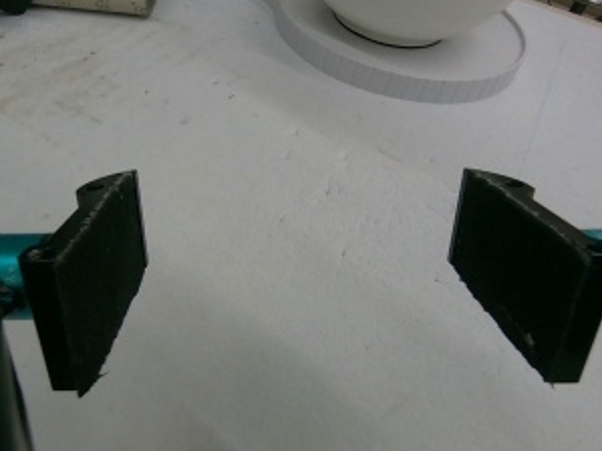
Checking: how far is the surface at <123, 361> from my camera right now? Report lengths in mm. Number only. 135
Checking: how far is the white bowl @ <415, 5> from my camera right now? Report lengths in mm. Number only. 228
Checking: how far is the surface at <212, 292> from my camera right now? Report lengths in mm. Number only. 156
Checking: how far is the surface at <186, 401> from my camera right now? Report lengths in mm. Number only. 131
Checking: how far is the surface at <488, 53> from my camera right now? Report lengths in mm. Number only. 283
